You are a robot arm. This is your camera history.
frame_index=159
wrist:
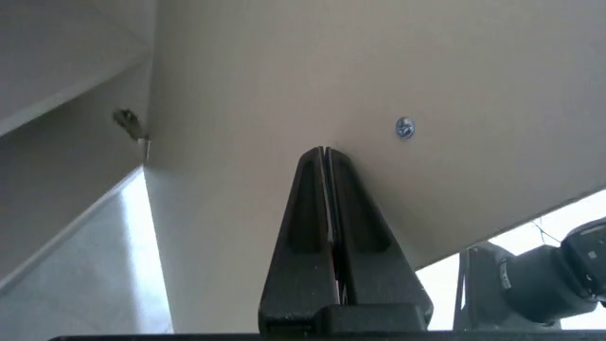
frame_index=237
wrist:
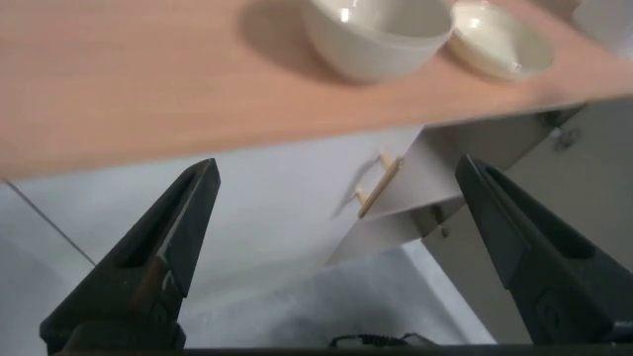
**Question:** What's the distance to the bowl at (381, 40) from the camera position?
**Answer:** 24.5 cm

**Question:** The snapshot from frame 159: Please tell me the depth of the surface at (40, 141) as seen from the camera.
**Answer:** 53.4 cm

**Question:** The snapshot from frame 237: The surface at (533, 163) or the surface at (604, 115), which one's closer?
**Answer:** the surface at (604, 115)

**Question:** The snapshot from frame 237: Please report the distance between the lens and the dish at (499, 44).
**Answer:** 44.2 cm

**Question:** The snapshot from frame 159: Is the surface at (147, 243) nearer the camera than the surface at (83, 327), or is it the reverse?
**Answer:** the surface at (83, 327)

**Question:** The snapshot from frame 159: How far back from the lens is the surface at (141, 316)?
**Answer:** 59.6 cm

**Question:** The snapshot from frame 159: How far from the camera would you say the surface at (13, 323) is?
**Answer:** 50.3 cm

